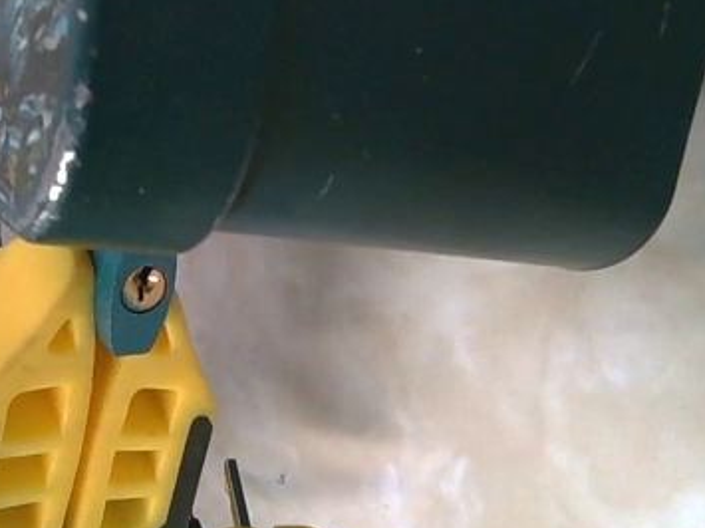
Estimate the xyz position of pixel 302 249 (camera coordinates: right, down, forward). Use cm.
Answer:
(-1.5, -0.4, 23.3)

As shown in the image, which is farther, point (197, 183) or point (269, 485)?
point (269, 485)

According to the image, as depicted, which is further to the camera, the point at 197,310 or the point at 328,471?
the point at 197,310

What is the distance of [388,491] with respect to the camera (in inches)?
8.42

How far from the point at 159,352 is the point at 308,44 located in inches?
3.33

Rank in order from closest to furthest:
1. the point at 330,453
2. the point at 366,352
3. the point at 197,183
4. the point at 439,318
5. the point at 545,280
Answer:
the point at 197,183 < the point at 545,280 < the point at 439,318 < the point at 366,352 < the point at 330,453

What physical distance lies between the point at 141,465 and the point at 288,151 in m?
0.098

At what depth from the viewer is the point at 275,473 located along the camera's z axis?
10.83 inches

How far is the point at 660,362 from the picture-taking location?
0.448 feet

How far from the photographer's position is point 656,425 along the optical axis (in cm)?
13.9

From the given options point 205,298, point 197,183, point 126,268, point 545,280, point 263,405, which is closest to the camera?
point 197,183

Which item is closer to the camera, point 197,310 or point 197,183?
point 197,183

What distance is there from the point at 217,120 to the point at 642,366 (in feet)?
0.326

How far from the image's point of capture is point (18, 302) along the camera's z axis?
0.128 meters

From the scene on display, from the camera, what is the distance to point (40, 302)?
0.127 meters

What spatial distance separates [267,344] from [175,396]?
117mm

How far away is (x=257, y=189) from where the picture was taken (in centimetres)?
7.5

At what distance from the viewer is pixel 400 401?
203 millimetres

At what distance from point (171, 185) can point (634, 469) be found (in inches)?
4.31

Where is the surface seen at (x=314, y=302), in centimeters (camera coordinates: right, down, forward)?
(-1.2, 1.1, 23.2)

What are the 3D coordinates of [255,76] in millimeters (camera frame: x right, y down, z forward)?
(-9, -16, 68)

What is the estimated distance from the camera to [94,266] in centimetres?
13.0

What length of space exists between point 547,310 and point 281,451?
13.9cm
